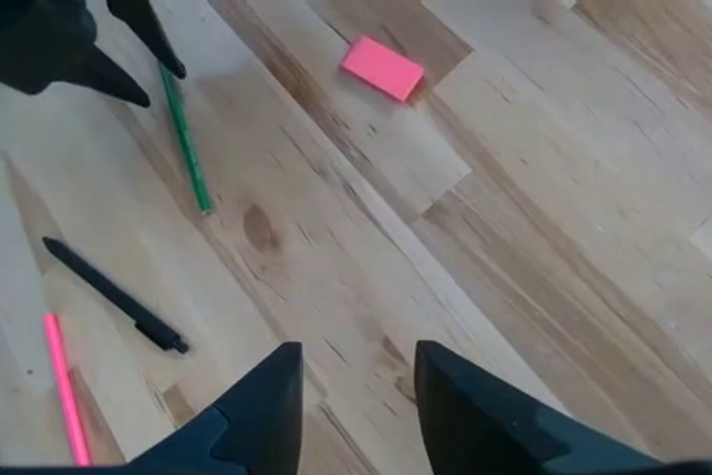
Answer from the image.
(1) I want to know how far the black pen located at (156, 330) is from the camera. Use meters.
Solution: 0.301 meters, roughly.
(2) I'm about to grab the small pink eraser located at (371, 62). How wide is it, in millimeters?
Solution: Close to 22 millimeters.
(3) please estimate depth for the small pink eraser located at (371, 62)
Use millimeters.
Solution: Looks like 280 millimeters.
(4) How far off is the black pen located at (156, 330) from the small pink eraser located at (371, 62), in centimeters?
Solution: They're about 20.1 centimeters apart.
